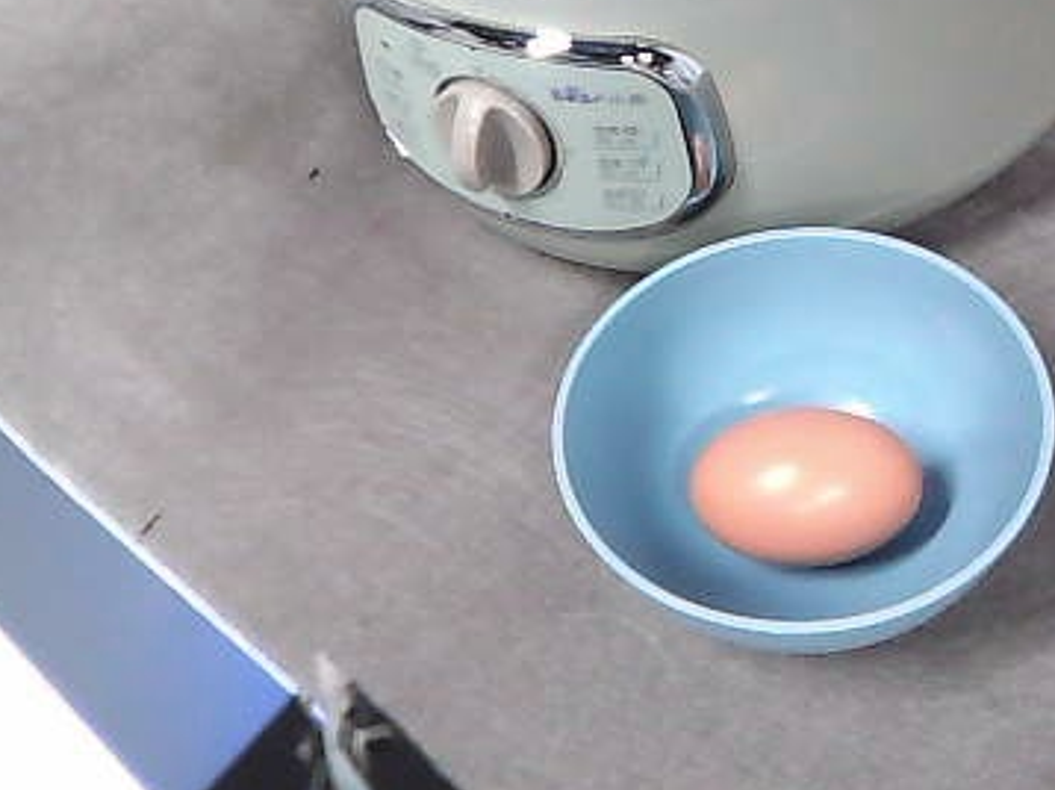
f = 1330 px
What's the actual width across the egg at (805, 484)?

42 millimetres.

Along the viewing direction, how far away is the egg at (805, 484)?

348 millimetres.

